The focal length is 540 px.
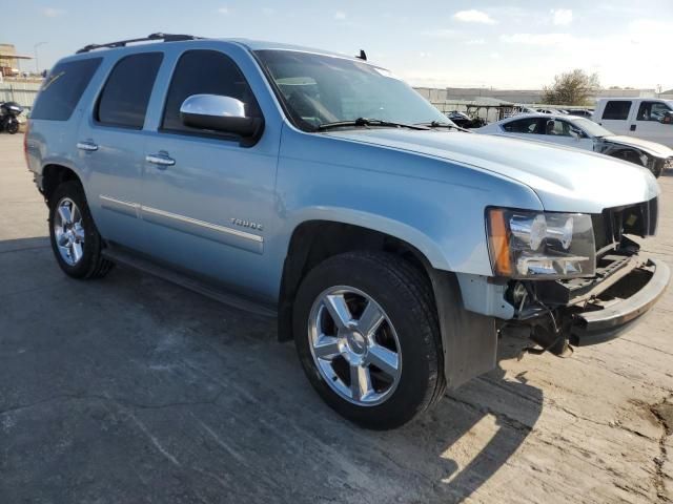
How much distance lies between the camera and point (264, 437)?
8.89ft

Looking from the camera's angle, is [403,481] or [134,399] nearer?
[403,481]

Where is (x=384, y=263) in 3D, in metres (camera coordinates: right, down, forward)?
(0.23, 0.05, 2.56)

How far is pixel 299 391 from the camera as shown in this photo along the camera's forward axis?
3162mm

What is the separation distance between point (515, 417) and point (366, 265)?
1.25m

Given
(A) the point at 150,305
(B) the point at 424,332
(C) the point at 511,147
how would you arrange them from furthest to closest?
(A) the point at 150,305, (C) the point at 511,147, (B) the point at 424,332

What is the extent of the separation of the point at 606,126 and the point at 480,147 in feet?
54.3

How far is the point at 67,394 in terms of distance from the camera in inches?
120

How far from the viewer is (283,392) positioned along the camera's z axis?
3.14m

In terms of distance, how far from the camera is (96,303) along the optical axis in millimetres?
4418

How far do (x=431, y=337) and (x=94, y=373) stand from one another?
2106 millimetres

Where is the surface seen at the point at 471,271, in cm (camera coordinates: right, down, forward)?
(55, 8, 223)

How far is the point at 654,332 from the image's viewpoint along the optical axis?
416cm

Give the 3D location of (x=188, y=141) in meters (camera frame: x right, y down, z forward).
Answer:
(-0.94, -0.70, 3.44)

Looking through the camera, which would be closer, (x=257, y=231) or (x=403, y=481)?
(x=403, y=481)

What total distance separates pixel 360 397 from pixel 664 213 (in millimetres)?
8689

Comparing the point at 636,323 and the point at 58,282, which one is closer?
the point at 636,323

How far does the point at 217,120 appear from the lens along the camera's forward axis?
113 inches

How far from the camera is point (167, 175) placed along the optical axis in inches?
141

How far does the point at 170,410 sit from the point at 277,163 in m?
1.45

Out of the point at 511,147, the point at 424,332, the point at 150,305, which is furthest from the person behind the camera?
the point at 150,305

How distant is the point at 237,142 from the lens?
10.4ft

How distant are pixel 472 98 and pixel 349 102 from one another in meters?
74.8
